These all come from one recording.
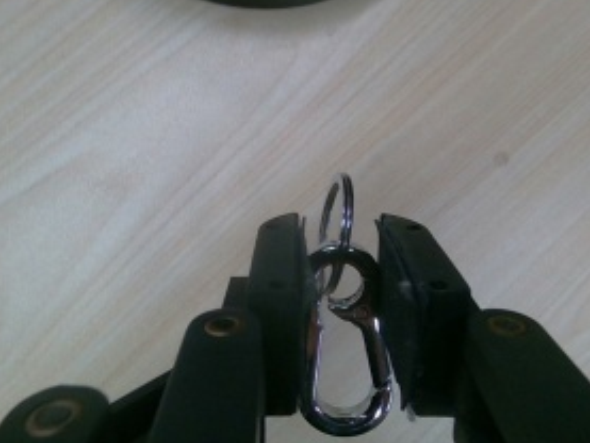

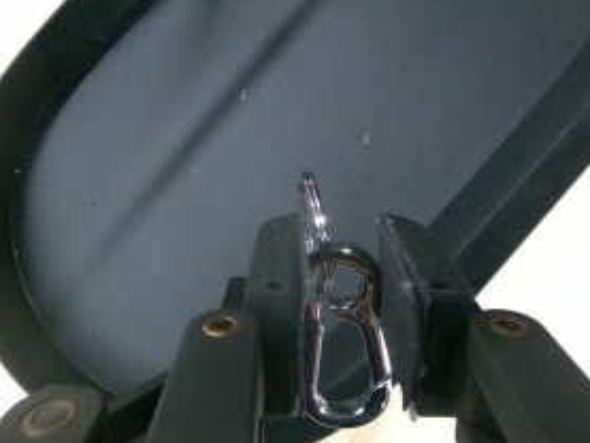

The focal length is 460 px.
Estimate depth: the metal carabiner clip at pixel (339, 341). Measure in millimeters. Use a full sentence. The metal carabiner clip at pixel (339, 341) is at a depth of 173 mm.
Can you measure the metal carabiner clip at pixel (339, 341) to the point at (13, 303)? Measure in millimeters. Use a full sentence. The distance of the metal carabiner clip at pixel (339, 341) from the point at (13, 303) is about 114 mm.
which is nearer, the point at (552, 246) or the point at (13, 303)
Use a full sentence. Checking the point at (552, 246) against the point at (13, 303), the one with less depth is the point at (13, 303).
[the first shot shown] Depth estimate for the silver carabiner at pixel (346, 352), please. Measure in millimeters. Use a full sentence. Judging by eye, the silver carabiner at pixel (346, 352) is 185 mm from the camera.
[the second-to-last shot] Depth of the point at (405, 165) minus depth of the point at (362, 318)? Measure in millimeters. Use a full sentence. The camera's distance to the point at (405, 165) is greater than its distance to the point at (362, 318) by 75 mm.
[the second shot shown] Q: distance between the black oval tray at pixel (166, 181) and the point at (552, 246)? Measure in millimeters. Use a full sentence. The distance separating the black oval tray at pixel (166, 181) and the point at (552, 246) is roughly 150 mm.
